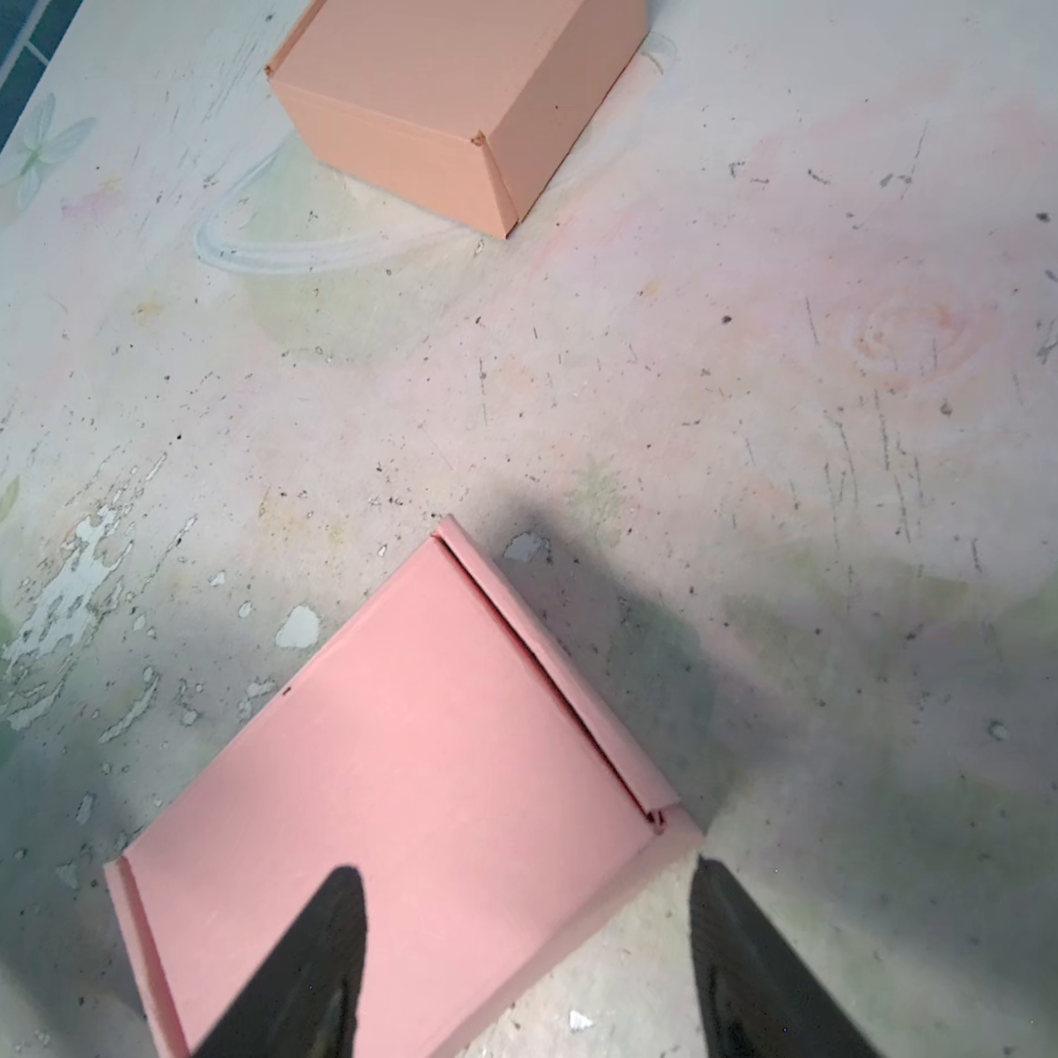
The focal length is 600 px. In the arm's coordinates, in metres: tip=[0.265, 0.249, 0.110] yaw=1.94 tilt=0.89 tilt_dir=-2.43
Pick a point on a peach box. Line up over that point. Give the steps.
Peach box: pixel (435, 762)
Going straight down, the gripper lands at: (600, 858)
Gap right in the picture ≈ -0.046 m
Gap up in the picture ≈ 0.021 m
Picture right, in the arm's axes = (cos(yaw), sin(yaw)) = (cos(1.94), sin(1.94)) = (-0.361, 0.933)
Picture up, in the arm's axes = (-sin(yaw), cos(yaw)) = (-0.933, -0.361)
Move = gap right × picture right + gap up × picture up = -0.046 × (-0.361, 0.933) + 0.021 × (-0.933, -0.361) = (-0.003, -0.050) m
Goal = tip + move = (0.265, 0.249) + (-0.003, -0.050) = (0.262, 0.199) m
Distance to move = √((-0.003)² + (-0.050)²) = 0.050 m
Lined up to begin with (within 0.02 m)? 0.050 ≥ 0.02, so no
